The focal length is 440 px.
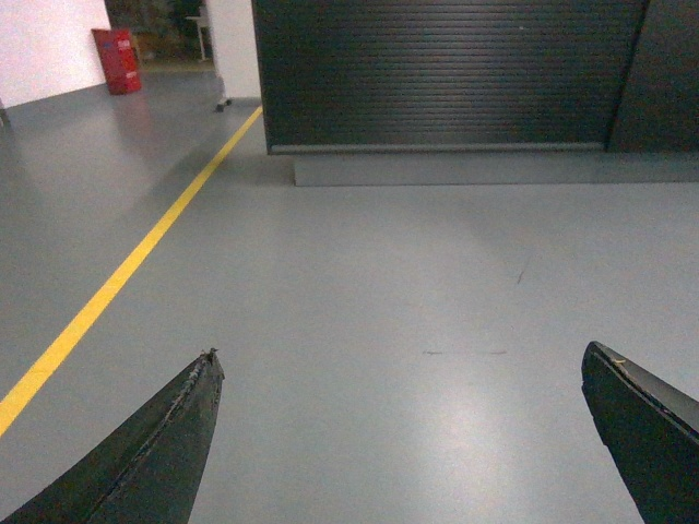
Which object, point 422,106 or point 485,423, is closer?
point 485,423

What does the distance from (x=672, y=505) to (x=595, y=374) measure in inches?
1.02

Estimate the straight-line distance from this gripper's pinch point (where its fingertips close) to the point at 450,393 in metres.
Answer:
0.807

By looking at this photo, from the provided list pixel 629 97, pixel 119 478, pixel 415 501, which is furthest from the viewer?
pixel 629 97

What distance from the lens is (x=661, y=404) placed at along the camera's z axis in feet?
0.248

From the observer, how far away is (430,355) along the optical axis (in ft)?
3.135

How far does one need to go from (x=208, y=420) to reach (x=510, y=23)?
5.746 feet

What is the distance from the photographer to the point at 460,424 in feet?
2.635

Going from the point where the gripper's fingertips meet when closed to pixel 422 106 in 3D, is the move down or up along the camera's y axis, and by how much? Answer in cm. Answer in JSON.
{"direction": "up", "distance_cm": 63.8}

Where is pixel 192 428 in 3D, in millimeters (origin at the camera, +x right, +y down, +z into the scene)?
(-32, 30, 85)

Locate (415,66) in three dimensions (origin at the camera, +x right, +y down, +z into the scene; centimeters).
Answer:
(19.5, -73.5, 156.4)

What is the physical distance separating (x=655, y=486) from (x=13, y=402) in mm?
1084

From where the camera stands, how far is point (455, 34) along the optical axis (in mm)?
1518

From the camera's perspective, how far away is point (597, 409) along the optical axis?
9.3 cm

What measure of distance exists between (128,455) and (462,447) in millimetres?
776

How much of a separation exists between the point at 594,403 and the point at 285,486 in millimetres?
696

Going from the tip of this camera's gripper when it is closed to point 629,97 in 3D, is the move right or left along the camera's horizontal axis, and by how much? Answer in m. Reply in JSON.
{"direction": "right", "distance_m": 0.981}

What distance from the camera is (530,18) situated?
1491 mm

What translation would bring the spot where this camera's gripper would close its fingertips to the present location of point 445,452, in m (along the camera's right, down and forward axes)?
(0.136, 0.287, 0.655)

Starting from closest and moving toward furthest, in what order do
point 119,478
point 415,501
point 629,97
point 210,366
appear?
1. point 119,478
2. point 210,366
3. point 415,501
4. point 629,97

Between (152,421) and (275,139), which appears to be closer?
(152,421)

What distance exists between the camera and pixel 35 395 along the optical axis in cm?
86.6

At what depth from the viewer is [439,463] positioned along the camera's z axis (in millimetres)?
739

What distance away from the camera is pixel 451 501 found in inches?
26.54

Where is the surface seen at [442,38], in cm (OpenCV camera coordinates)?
(28.5, -81.1, 152.2)

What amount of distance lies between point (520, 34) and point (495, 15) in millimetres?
110

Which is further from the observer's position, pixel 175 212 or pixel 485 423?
pixel 175 212
